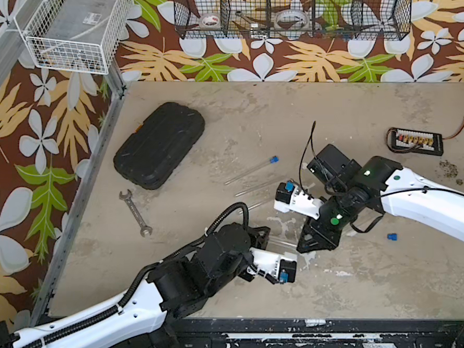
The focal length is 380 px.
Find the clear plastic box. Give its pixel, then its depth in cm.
(84, 16), 87.5 cm
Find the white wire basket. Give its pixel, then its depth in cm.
(77, 21), 87.3 cm
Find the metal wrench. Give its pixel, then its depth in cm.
(146, 231), 92.4 cm
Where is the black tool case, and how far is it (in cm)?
(160, 145), 100.5 cm
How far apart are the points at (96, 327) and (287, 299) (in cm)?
43.6
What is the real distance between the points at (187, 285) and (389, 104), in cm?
83.9
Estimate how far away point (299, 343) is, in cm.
78.2
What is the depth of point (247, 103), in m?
1.188
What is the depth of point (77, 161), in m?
1.040
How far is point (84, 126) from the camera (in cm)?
107.9
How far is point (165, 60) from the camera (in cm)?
119.3
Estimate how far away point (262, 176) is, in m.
1.021
